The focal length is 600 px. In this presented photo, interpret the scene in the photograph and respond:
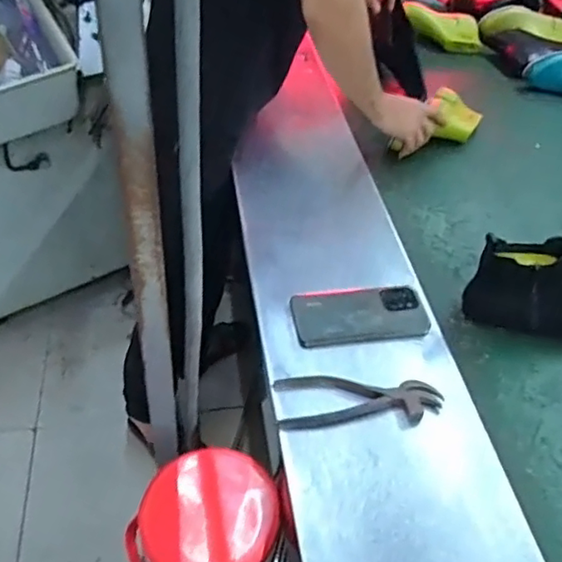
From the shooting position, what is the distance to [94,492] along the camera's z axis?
4.558 feet

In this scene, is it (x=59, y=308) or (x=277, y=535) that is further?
(x=59, y=308)

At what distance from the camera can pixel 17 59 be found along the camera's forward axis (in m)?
1.11

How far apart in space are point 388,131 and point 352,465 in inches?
24.07

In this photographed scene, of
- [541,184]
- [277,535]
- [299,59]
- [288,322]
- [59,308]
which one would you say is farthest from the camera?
[59,308]

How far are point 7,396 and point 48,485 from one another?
1.200ft

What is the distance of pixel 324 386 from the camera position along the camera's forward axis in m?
0.71

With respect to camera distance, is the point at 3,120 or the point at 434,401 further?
the point at 3,120

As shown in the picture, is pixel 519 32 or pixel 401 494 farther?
pixel 519 32

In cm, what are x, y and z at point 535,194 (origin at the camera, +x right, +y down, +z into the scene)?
(44.5, -15.0, 103.9)

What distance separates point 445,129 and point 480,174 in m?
0.11

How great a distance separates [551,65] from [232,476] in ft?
3.62

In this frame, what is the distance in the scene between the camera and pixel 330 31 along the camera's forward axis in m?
0.83

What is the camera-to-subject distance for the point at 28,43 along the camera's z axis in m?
1.11

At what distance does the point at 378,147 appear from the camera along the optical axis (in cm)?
113.2

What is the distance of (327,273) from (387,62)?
2.224ft

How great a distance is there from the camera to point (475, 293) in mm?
786

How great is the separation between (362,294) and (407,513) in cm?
28.0

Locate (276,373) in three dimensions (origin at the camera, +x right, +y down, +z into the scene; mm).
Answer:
(-5, 108, 691)

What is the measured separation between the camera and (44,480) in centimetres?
141.1

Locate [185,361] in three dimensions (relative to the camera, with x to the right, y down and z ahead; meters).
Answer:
(-0.106, 0.089, 0.663)

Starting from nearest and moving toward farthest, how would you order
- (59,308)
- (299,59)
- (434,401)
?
(434,401) → (299,59) → (59,308)

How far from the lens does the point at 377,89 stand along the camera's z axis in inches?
38.03
